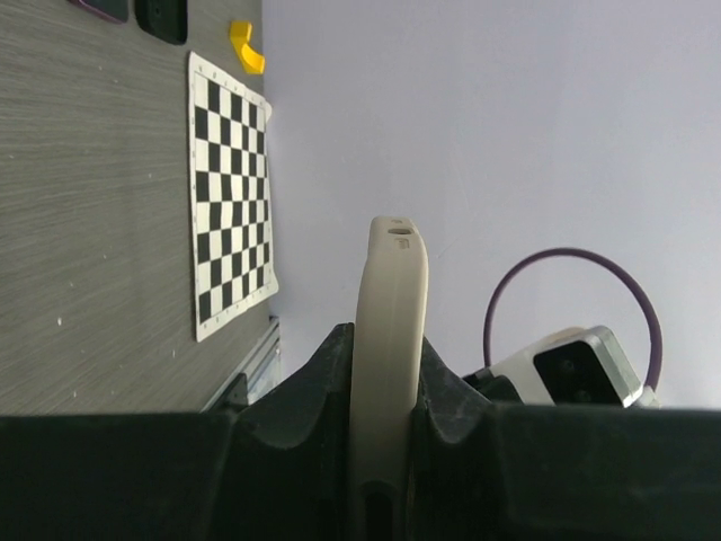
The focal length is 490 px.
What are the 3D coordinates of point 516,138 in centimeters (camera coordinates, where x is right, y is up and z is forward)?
(27.1, 22.9, 82.8)

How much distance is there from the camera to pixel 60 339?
369 millimetres

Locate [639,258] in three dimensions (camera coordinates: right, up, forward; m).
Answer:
(0.508, 0.022, 0.855)

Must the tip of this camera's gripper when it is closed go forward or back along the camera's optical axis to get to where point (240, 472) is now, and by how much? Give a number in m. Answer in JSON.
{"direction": "back", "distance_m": 0.108}

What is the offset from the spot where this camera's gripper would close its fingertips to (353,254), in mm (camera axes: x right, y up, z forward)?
(-16, 49, 765)

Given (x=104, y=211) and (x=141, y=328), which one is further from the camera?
(x=141, y=328)

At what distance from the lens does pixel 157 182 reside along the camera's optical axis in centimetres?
49.7

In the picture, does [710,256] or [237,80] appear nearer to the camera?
[237,80]

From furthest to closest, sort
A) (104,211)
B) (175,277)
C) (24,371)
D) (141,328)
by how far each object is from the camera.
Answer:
(175,277)
(141,328)
(104,211)
(24,371)

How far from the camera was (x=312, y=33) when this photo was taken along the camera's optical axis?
82.3 centimetres

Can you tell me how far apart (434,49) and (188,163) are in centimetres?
47.4

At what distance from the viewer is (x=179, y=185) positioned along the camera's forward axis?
544 mm

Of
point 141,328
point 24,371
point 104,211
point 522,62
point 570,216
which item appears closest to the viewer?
point 24,371

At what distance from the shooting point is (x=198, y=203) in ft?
1.930

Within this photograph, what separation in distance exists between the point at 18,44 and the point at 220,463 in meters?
0.387

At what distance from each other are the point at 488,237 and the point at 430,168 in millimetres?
163

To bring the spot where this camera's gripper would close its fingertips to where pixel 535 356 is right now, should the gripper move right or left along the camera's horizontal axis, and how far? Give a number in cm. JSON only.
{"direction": "right", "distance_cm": 9.1}

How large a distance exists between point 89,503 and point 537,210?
89.8cm

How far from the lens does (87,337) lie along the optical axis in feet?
1.309

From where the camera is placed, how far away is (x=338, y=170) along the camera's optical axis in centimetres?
87.8

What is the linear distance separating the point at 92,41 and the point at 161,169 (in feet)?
0.450

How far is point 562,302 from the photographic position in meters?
0.893

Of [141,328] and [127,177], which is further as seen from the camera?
[141,328]

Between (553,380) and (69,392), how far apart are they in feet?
1.159

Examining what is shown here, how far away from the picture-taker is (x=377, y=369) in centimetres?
8.9

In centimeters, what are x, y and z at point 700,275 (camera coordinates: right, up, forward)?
(62.1, -0.9, 85.0)

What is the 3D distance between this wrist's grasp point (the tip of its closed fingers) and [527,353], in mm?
148
